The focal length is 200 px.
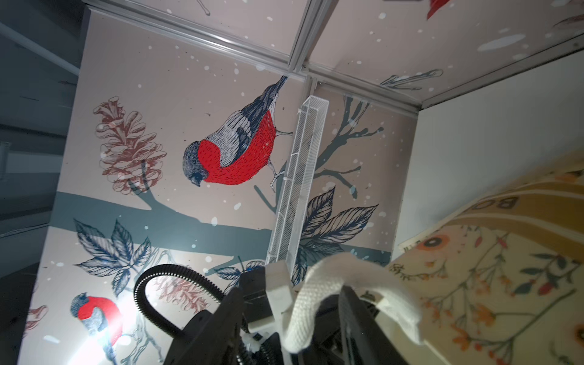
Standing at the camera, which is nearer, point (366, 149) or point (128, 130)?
point (128, 130)

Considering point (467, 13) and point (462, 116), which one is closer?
point (467, 13)

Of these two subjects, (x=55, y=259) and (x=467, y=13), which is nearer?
(x=467, y=13)

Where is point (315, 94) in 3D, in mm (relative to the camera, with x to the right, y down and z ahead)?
(78, -248, 632)

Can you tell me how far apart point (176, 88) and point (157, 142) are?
150mm

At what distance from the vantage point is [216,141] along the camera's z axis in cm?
59.3

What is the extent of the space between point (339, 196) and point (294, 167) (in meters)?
0.182

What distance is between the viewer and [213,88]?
22.98 inches

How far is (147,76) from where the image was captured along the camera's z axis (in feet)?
1.810

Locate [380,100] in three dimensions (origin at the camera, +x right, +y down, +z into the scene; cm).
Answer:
(29.0, -24.0, 65.8)

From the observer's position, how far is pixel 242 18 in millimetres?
488

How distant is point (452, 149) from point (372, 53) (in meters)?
0.296

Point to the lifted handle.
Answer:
(332, 278)

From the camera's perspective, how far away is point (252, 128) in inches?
23.93

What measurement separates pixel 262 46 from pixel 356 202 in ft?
1.700

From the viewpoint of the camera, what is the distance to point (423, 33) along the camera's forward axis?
422 mm

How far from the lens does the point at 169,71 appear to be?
0.561 metres

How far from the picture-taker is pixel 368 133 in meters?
0.674
